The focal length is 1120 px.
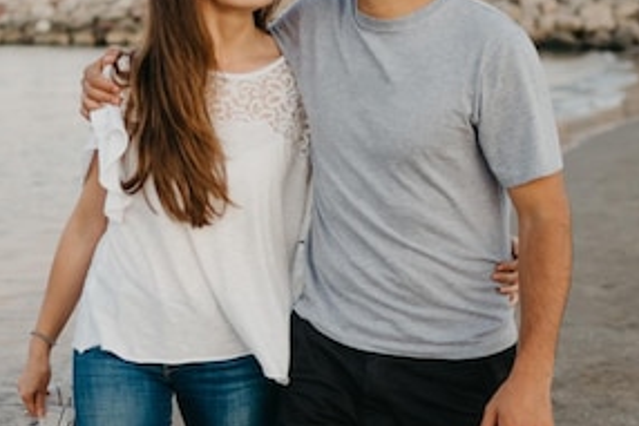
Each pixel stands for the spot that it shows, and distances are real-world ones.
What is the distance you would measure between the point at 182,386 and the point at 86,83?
2.67ft

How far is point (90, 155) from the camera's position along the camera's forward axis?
2.86 metres

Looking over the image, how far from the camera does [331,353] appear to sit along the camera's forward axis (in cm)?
263

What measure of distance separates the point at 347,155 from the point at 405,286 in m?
0.33

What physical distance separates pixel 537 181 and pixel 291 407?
2.60ft

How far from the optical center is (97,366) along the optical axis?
2643 mm

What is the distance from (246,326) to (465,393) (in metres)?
0.53

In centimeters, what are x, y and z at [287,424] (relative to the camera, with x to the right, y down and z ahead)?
(-8, 51, 267)

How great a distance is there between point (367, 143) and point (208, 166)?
37 centimetres

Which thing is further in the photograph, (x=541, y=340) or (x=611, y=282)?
(x=611, y=282)

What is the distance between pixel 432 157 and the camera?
251 centimetres

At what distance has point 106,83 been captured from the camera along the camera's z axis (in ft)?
9.02

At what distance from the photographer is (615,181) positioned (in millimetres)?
11532

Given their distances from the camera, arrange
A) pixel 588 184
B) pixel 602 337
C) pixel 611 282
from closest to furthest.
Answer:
pixel 602 337 → pixel 611 282 → pixel 588 184

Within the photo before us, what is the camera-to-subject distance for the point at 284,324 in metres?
2.73

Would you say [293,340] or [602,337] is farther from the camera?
[602,337]

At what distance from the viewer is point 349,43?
266cm

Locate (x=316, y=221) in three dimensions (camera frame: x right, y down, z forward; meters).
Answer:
(-0.01, 0.02, 2.77)

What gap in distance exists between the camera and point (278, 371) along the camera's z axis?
8.79 ft

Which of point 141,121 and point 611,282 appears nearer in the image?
point 141,121

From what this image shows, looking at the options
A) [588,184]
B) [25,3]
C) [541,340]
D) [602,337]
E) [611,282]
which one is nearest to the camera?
[541,340]

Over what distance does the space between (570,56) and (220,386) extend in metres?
39.7

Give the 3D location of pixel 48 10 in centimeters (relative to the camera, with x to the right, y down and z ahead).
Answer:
(-1388, -1039, 5674)
